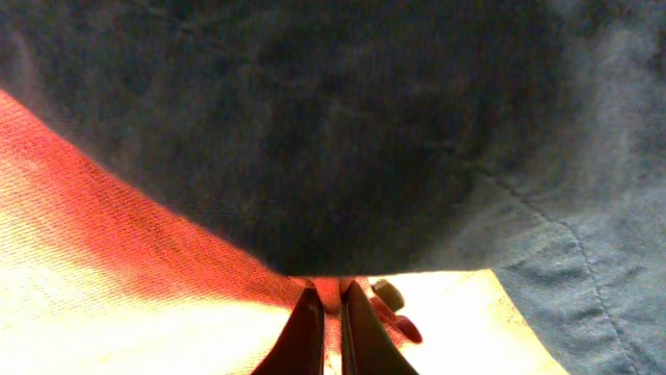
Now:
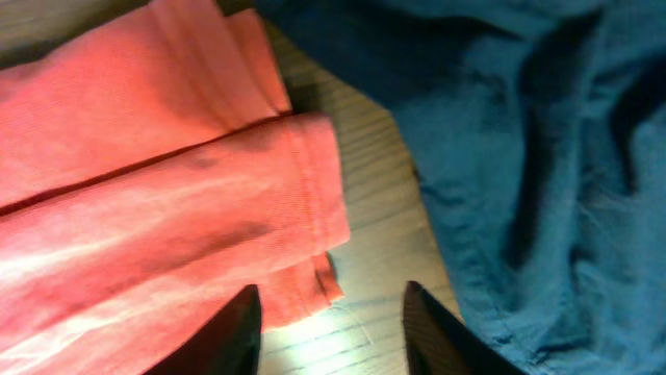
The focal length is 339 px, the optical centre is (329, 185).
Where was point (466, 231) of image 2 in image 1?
[597, 320]
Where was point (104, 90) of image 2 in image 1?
out of view
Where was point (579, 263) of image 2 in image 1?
out of view
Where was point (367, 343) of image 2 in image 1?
out of view
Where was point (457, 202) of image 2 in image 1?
[569, 277]
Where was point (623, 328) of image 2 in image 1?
out of view
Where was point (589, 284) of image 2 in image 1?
out of view
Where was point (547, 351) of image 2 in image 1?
out of view
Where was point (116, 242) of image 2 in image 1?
out of view
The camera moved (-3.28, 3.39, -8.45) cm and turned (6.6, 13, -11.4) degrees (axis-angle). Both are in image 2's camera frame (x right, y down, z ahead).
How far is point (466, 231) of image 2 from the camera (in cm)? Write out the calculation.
Same point in image 1: (597, 320)
Lens distortion: small
Corrected for the turn = (597, 320) rotated by (-6.6, -13, 11.4) degrees = (469, 387)
Shift in y = 387 - 231 = 156 px
Pixels from centre = 387 - 185 = 202 px
Depth = (focal length * move down - pixels from centre * move ahead) / shift = (339 * 3.39 - 202 * (-8.45)) / 156 = (1149.21 - (-1706.9)) / 156 = 2856.11 / 156 = 18.3 cm
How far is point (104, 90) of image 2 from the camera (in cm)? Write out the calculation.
Same point in image 1: out of view, so can't triangulate
Depth ~ 12.4 cm
